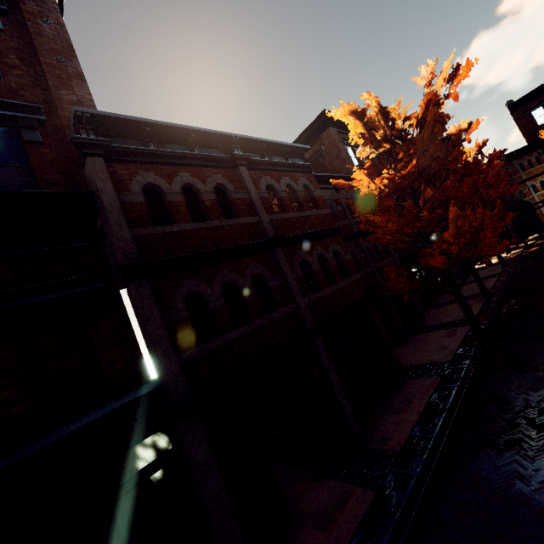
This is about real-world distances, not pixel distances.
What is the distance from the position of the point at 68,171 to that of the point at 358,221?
44.2 feet

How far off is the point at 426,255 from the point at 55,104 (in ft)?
59.4

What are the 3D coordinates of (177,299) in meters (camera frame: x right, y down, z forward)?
(-2.03, 0.59, 5.84)

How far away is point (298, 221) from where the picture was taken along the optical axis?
9469mm

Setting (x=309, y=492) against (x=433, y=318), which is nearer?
(x=309, y=492)

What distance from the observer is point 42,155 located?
586 cm

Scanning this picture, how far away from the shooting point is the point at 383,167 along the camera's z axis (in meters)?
11.3

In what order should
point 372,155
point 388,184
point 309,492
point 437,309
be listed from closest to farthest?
point 309,492
point 388,184
point 372,155
point 437,309

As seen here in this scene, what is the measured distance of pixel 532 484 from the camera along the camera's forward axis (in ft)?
15.3

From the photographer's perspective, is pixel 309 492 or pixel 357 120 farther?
pixel 357 120

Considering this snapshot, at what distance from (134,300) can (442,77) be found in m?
10.5

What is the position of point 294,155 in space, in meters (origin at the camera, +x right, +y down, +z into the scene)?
(0.89, -4.61, 10.80)

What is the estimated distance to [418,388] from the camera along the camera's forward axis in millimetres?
9008

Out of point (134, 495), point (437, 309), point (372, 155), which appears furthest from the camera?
point (437, 309)

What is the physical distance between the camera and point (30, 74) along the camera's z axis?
631cm

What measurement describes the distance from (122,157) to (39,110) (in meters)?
1.95

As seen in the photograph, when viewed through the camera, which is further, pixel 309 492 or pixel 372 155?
pixel 372 155

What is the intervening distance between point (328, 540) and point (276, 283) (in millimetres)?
5484

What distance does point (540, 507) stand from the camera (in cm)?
429

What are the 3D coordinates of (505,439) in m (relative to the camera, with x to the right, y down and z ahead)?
(4.98, 3.58, 5.80)

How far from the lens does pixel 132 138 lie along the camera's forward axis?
6.54 m

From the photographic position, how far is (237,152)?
8.35 metres

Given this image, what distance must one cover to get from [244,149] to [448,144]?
732cm
